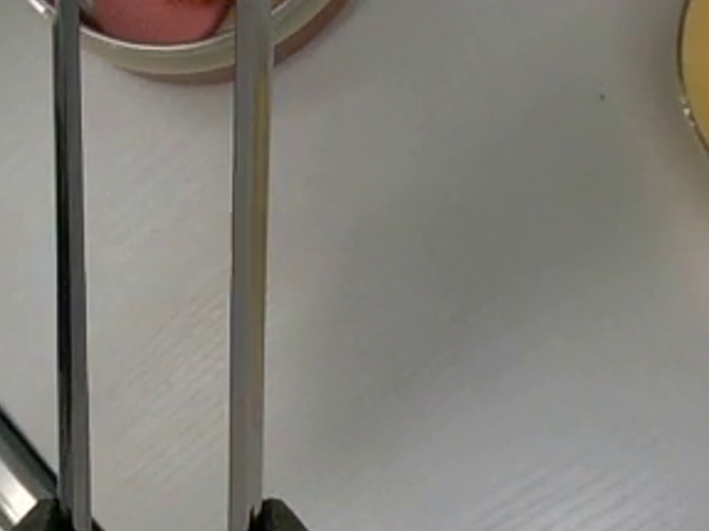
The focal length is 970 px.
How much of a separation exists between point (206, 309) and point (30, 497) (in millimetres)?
94

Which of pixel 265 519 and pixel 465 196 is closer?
pixel 265 519

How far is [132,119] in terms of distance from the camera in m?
0.326

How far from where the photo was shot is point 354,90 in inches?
12.76

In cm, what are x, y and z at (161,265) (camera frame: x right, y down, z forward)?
(-6.6, 0.0, 32.7)

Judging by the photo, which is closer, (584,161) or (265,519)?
(265,519)

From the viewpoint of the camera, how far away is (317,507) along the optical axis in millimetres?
327

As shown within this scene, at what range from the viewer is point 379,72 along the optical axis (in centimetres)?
32.4

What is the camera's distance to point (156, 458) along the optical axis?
0.328m

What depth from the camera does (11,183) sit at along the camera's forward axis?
1.074 feet

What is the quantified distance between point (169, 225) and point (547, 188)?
4.81 inches

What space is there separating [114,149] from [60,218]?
0.030 metres

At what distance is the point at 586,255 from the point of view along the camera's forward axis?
1.062 ft

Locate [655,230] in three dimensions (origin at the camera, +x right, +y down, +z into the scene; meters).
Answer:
(0.092, -0.010, 0.323)

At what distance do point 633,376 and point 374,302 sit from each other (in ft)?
0.278

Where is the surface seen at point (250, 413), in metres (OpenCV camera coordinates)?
(-0.035, 0.050, 0.324)

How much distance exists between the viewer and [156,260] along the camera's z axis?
1.072 feet

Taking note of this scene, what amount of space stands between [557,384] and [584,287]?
0.032 m

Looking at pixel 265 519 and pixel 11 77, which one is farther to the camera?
pixel 11 77

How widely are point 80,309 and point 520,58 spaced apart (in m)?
0.165

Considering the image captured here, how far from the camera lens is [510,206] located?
324mm
